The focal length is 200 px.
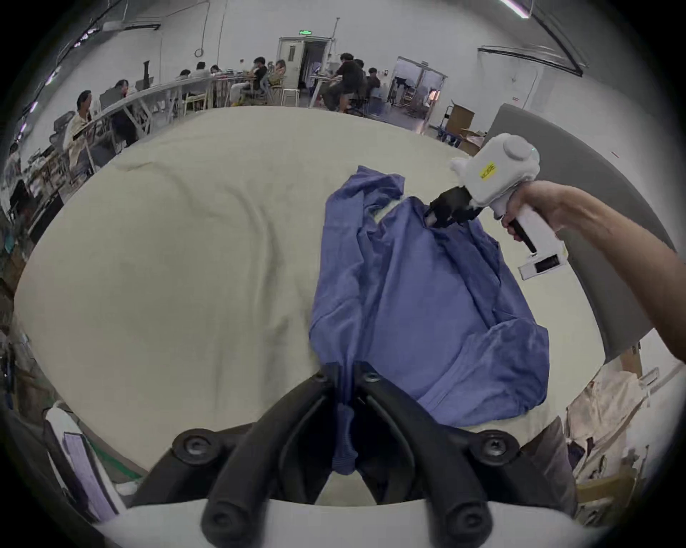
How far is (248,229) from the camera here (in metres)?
0.255

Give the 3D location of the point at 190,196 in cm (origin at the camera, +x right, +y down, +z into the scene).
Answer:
(-26.5, -13.6, 27.3)

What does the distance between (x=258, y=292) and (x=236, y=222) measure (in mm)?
121

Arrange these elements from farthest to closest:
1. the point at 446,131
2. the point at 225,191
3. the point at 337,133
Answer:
the point at 446,131 > the point at 337,133 > the point at 225,191

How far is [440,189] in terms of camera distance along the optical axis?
18.66 inches

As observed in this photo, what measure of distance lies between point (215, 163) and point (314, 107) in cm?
414.2

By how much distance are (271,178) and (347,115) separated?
3.131 ft

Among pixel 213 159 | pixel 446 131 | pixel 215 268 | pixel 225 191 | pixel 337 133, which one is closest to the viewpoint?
pixel 215 268

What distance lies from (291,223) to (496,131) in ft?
4.950

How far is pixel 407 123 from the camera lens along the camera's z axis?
441.7 cm

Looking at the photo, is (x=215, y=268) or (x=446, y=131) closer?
(x=215, y=268)

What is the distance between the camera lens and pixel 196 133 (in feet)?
1.594

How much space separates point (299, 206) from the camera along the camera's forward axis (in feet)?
0.994

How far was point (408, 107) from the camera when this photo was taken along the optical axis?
5.017 meters

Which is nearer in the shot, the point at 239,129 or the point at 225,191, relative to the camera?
the point at 225,191

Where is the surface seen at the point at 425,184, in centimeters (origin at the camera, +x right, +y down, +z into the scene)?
(21.0, -23.0, 46.4)

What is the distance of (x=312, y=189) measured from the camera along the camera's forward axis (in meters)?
0.339

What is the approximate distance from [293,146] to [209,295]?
0.448 m

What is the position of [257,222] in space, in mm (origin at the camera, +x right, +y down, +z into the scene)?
(-120, -74, 264)

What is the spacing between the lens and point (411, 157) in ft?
1.950

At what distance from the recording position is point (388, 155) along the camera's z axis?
554mm

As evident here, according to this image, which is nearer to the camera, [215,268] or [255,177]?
[215,268]

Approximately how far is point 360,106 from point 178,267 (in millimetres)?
4977
